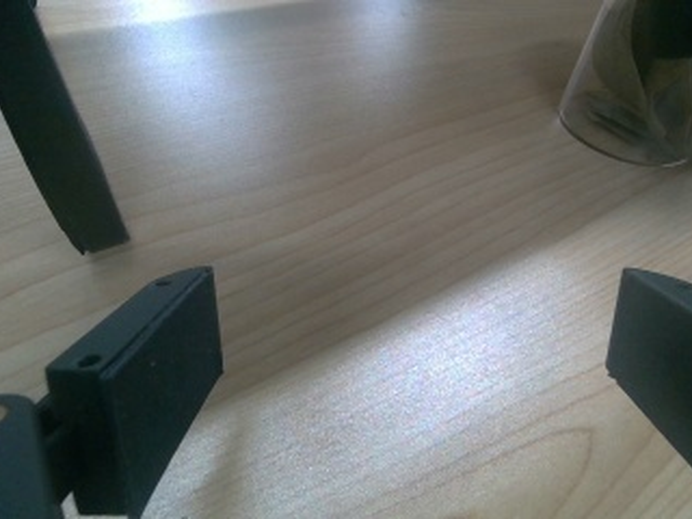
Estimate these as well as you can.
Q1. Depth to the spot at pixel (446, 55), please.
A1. Depth: 9.9 in.

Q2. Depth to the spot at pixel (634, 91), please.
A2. Depth: 7.1 in.

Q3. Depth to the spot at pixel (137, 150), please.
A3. Depth: 7.3 in.

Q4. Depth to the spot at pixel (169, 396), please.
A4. Depth: 2.9 in.

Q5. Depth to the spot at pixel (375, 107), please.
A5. Depth: 8.4 in.

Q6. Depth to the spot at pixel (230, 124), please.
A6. Depth: 7.9 in.

